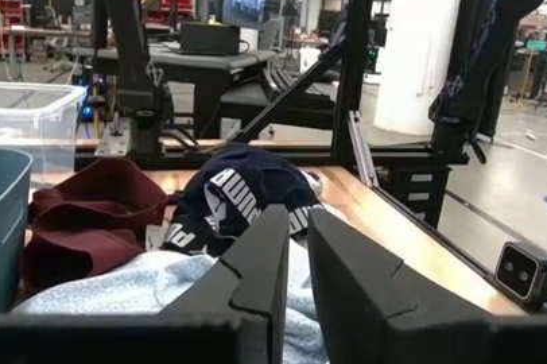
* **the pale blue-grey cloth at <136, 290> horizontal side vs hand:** left
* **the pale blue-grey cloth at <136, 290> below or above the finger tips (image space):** below
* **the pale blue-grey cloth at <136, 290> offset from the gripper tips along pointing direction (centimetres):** 18
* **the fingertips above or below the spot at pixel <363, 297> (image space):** above
